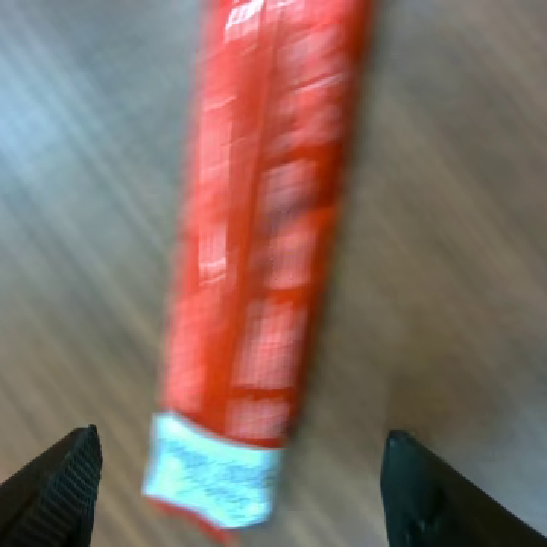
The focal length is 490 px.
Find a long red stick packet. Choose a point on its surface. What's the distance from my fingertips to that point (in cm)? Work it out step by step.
Where the fingertips would meet: at (239, 453), depth ≈ 9.5 cm
Long red stick packet: at (283, 44), depth ≈ 8.7 cm
Ahead = object depth − fingertip depth = 8.7 − 9.5 = -0.8 cm
Right of the fingertips ≈ 0.8 cm
Down from the fingertips ≈ -7.5 cm
Straight-line distance = √(ahead² + right² + down²) = √((-0.8)² + 0.8² + (-7.5)²) = 7.6 cm
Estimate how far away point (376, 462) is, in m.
0.104
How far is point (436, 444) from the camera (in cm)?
9.8
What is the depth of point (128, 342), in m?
0.119
